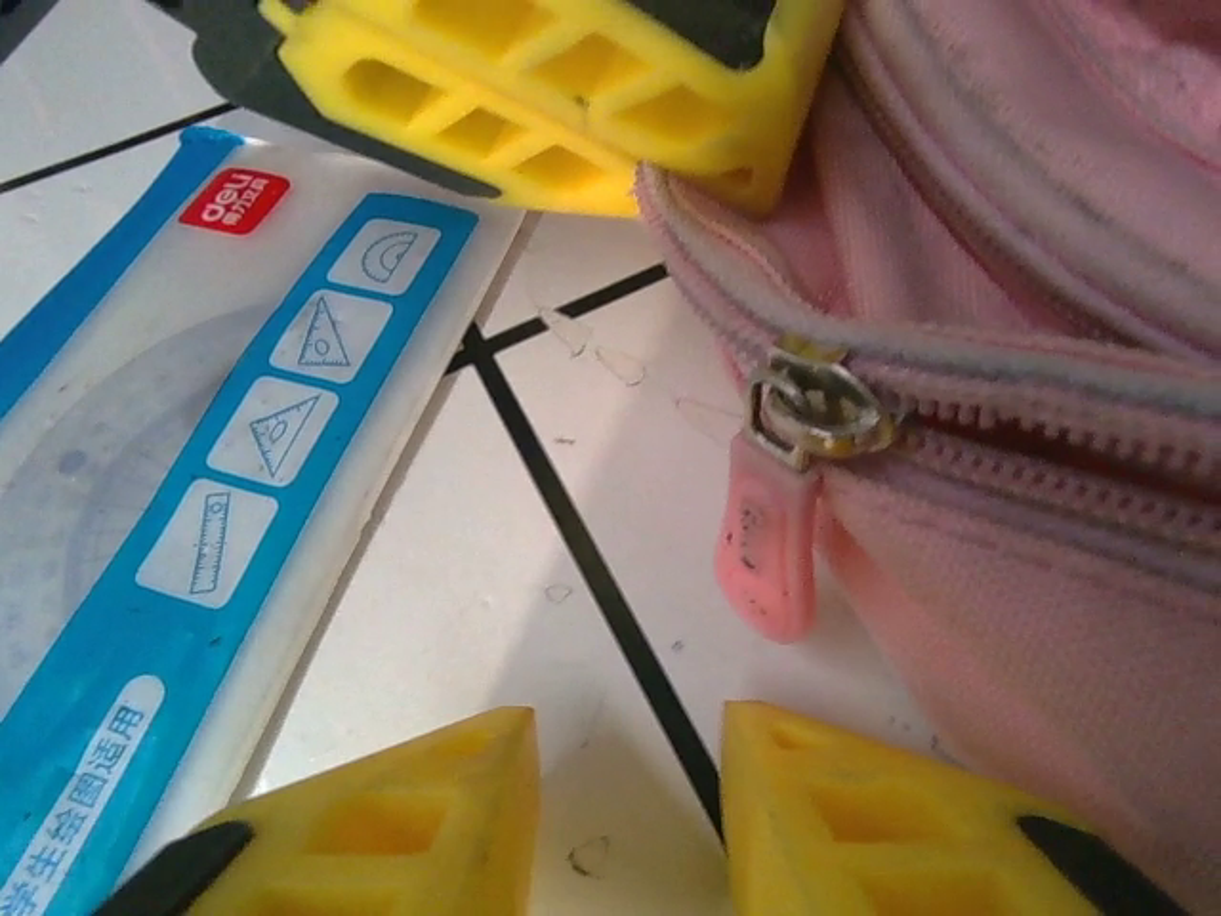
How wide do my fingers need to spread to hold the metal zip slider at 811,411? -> 0.012 m
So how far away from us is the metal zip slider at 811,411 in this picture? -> 0.073 m
